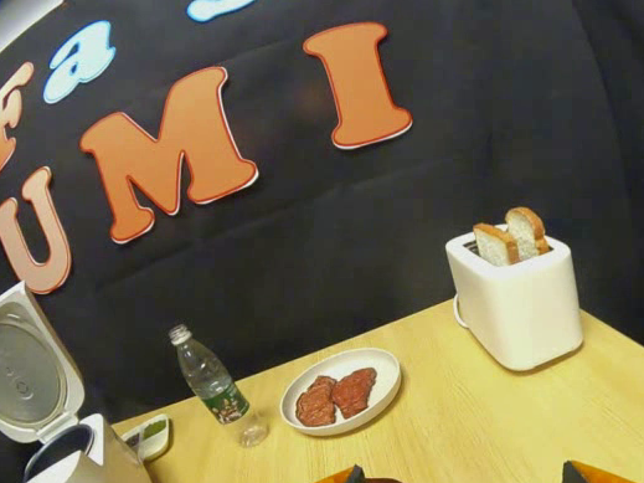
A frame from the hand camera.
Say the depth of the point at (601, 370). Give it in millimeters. Approximately 373 millimeters.
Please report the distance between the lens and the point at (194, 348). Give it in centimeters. Depth: 54.0 centimeters.
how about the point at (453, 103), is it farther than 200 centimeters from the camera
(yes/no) No
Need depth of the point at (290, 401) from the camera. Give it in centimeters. About 61.1 centimeters.
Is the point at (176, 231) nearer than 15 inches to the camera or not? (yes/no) No
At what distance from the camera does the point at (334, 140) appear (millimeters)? 795 millimeters from the camera.
